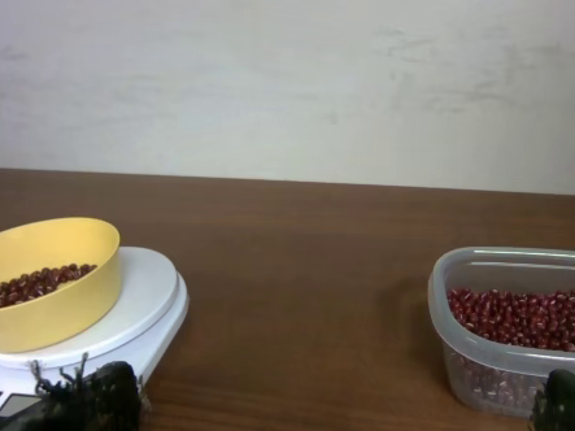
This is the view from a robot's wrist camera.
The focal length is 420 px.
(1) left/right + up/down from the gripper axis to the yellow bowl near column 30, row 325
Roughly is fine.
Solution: left: 20 cm and down: 9 cm
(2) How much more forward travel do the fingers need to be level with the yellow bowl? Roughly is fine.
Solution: 14 cm
